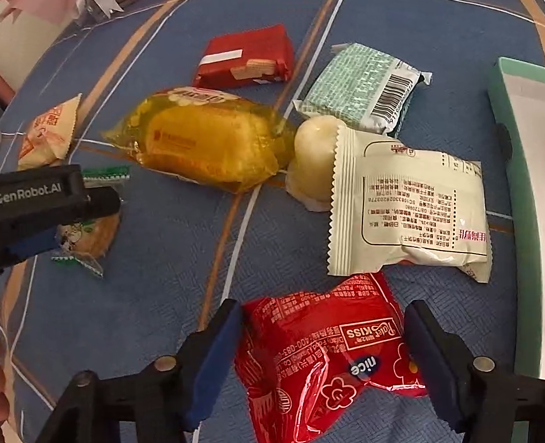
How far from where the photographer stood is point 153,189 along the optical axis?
0.634ft

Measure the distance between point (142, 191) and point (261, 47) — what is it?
0.128 metres

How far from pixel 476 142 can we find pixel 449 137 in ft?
0.057

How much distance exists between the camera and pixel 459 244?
11.0 cm

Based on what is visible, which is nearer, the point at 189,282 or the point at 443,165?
the point at 443,165

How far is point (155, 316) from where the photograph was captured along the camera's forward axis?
162 mm

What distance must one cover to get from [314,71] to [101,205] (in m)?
0.165

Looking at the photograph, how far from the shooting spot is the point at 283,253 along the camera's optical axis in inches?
6.09

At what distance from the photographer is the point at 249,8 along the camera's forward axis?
0.247m

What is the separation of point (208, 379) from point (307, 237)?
93mm

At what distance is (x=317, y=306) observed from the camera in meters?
0.100

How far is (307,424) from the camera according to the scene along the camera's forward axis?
8.6 cm

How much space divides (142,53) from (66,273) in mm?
231

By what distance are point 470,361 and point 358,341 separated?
0.038 metres

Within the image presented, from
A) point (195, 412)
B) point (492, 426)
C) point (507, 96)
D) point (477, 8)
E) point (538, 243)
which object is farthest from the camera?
point (477, 8)

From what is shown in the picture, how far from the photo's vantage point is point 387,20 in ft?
0.645

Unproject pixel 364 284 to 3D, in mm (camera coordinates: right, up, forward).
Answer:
(33, -23, 105)

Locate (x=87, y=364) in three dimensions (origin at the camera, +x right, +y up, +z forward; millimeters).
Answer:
(-132, -95, 163)

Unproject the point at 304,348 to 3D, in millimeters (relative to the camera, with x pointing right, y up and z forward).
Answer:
(9, -41, 92)

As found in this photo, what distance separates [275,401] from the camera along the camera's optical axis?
0.293 ft

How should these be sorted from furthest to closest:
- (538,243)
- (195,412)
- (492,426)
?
(538,243), (195,412), (492,426)

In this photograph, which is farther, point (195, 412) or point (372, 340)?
point (372, 340)

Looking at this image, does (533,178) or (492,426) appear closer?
(492,426)
